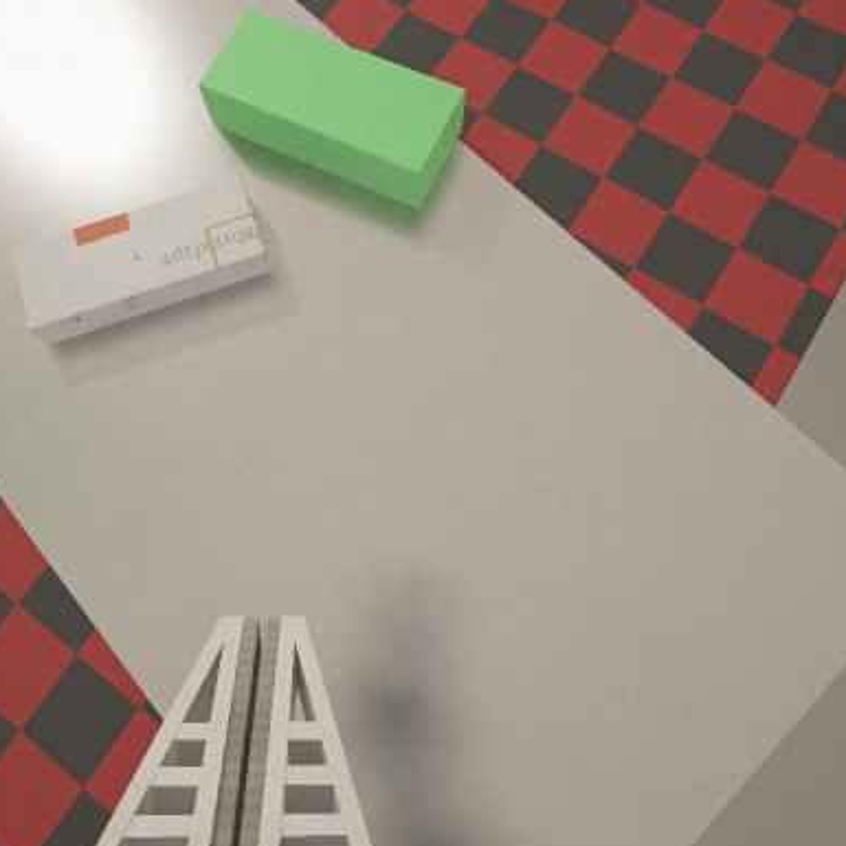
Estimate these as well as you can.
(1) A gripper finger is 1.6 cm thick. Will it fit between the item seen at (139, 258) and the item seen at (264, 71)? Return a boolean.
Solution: True
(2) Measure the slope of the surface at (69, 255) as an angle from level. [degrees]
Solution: 0
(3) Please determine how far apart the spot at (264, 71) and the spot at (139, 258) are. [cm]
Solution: 12.0
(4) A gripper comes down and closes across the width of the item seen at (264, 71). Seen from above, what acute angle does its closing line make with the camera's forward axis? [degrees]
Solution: 26
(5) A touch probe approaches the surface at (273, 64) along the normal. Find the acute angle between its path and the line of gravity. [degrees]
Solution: 0
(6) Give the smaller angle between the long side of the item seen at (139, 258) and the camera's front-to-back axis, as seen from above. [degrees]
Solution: 65
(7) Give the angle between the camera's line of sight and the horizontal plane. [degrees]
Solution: 76
